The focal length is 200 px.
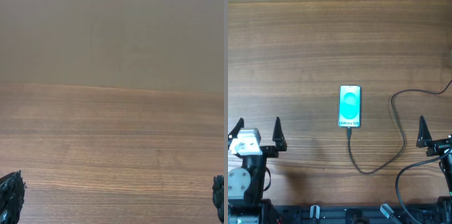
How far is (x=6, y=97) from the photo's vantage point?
555mm

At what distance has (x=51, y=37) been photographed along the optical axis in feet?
1.865

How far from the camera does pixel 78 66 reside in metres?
0.605

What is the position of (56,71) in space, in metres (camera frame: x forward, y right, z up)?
(0.618, -0.164, 0.120)

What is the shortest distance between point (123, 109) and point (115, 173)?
21.5 centimetres

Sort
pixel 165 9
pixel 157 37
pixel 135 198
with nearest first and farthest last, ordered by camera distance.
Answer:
pixel 135 198
pixel 165 9
pixel 157 37

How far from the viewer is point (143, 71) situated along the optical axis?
602mm

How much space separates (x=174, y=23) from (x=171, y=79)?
158 mm

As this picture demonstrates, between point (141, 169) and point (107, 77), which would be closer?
point (141, 169)

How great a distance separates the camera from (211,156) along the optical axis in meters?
0.369

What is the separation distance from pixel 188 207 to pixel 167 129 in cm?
19.3

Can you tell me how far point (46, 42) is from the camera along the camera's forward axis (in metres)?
0.576

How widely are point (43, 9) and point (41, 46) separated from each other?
0.311 ft

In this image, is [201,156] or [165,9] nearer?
[201,156]

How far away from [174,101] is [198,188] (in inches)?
11.83

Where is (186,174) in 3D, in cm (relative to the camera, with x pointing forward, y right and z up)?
(33.0, 12.4, -10.3)

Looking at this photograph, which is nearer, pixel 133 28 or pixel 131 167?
pixel 131 167

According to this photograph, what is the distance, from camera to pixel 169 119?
1.570 feet

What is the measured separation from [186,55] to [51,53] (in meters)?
0.388

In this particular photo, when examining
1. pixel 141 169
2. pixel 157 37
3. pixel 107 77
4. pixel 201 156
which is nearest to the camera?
pixel 141 169

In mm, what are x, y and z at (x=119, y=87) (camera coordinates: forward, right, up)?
(631, 24, 76)

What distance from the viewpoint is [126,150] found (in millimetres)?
377

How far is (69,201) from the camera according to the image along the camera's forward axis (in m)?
0.282
